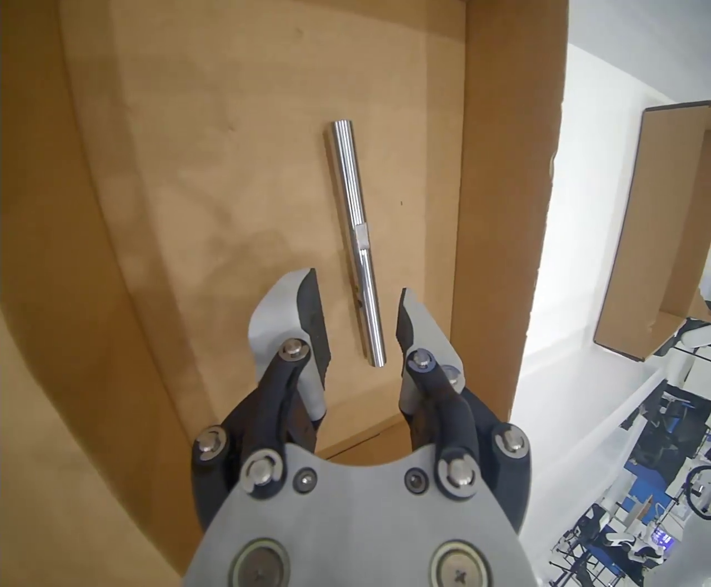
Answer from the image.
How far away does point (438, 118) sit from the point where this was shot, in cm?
16.4
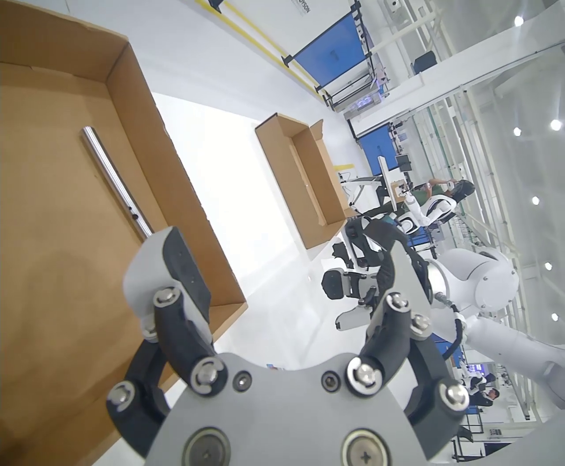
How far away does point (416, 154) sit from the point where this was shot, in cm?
459.1
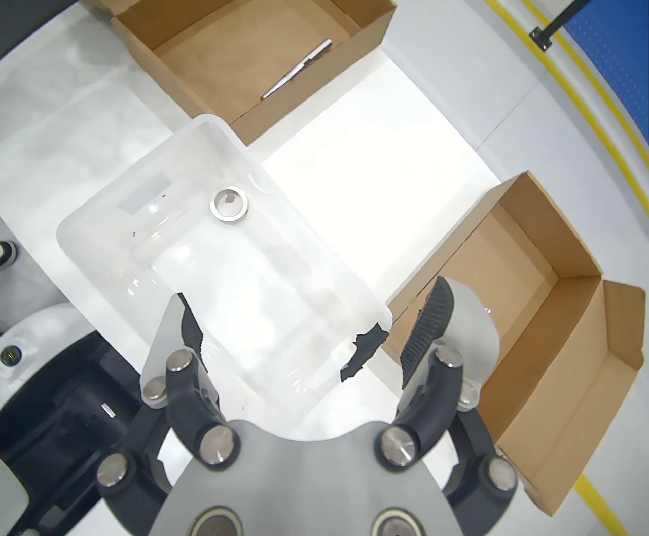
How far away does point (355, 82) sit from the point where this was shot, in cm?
38.5
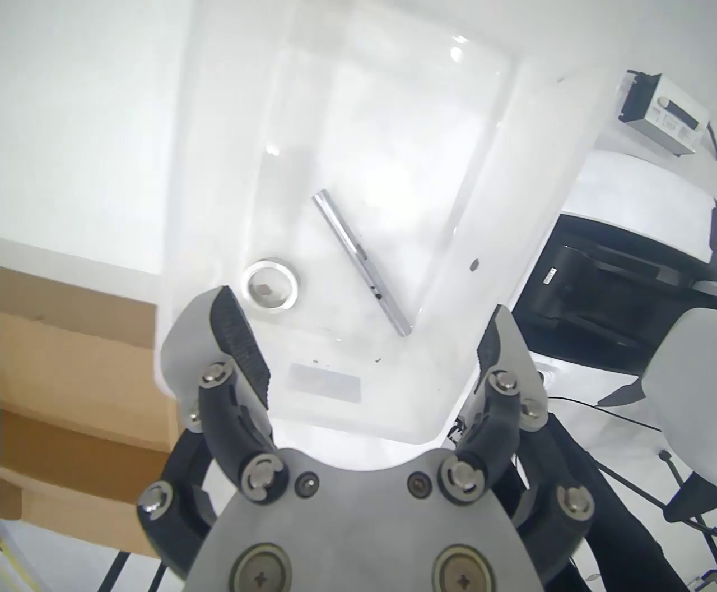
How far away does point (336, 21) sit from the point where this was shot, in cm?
17.2
